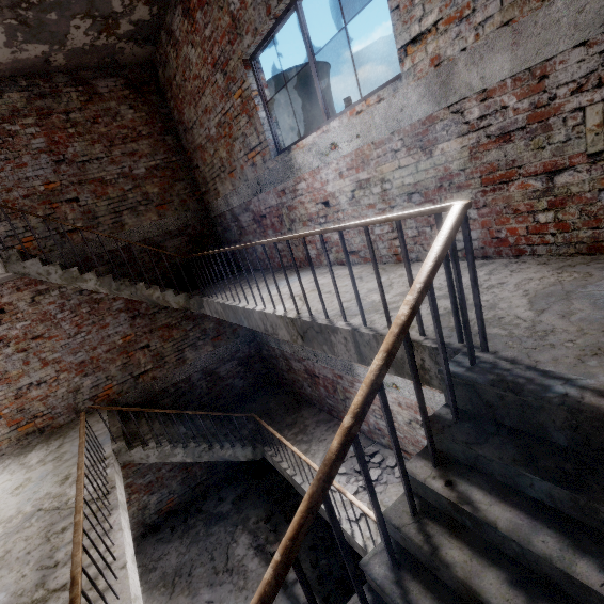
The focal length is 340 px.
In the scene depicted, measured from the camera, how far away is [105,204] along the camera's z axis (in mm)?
7455

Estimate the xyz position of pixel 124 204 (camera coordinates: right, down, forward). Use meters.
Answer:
(-4.00, -2.18, 7.66)

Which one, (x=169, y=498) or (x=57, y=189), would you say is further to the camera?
(x=169, y=498)

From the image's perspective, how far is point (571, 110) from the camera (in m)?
2.44

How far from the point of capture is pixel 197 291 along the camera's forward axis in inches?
284

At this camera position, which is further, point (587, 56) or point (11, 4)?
point (11, 4)

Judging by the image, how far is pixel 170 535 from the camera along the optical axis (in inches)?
313

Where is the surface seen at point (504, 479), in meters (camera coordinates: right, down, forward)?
(0.88, 0.78, 1.49)

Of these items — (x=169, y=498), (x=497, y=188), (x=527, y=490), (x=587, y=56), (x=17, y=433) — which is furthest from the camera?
(x=169, y=498)

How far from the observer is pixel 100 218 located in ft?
24.4

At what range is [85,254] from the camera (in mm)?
7306

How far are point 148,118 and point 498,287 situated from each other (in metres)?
8.25

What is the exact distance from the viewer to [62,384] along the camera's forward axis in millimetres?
7185

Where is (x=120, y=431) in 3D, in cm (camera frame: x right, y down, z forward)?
(-341, 244, 617)

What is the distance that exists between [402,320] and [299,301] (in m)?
2.57

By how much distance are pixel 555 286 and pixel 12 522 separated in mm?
6969

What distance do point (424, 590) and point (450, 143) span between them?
328cm

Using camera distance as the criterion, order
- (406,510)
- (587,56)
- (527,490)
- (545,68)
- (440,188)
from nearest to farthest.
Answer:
(527,490)
(406,510)
(587,56)
(545,68)
(440,188)

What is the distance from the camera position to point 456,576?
1323 mm

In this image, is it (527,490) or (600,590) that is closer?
(600,590)

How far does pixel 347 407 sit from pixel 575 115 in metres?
5.59

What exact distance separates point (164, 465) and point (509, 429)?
29.4 feet

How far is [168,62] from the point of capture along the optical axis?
7.15 meters
